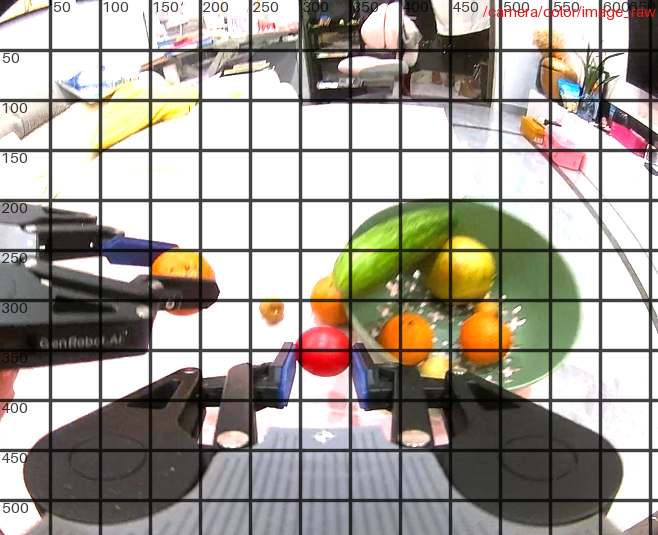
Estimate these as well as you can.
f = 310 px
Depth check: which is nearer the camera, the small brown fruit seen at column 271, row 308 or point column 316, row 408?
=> Point column 316, row 408.
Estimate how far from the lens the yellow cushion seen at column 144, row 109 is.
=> Approx. 37.5 inches.
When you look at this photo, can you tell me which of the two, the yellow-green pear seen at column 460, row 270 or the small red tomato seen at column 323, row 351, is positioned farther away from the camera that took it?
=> The yellow-green pear.
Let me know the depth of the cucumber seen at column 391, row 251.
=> Approx. 7.8 inches.
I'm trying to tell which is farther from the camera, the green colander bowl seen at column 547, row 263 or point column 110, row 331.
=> The green colander bowl seen at column 547, row 263.
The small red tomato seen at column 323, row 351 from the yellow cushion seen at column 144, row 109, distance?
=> Approx. 51.7 inches.
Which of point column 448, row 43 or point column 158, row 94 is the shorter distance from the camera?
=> Point column 158, row 94.
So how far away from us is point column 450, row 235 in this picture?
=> Approx. 10.3 inches.
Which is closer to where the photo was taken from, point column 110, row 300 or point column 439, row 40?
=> Point column 110, row 300.
